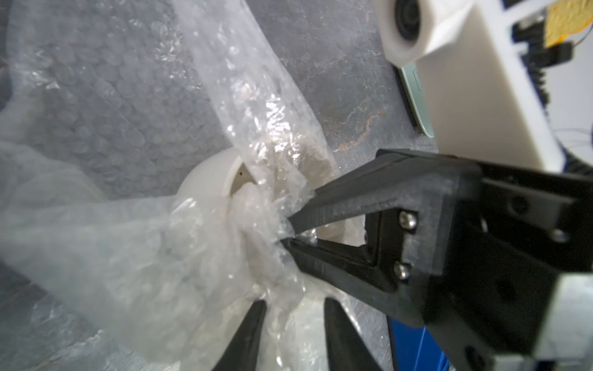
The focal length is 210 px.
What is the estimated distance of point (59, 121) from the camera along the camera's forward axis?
11.9cm

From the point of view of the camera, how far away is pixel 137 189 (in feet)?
0.455

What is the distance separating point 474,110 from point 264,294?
0.377 ft

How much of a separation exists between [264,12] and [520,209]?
0.870ft

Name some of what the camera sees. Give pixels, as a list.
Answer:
- bubble wrap [128,250]

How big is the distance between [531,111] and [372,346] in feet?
1.015

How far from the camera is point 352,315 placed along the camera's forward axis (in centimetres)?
26.0

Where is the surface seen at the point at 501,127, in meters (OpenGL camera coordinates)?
(0.073, 0.020, -0.073)

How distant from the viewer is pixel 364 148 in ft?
1.047

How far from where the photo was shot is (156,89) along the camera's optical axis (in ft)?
0.499

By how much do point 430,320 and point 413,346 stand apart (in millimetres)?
253

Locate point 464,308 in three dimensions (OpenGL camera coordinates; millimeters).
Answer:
(64, -43, -78)

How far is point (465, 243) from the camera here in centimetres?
7.9

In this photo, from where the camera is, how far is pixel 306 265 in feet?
0.333

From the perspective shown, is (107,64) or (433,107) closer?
(433,107)

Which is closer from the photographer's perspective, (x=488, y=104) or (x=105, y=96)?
(x=488, y=104)

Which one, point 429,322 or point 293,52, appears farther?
point 293,52

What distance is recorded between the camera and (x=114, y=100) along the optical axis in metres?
0.136
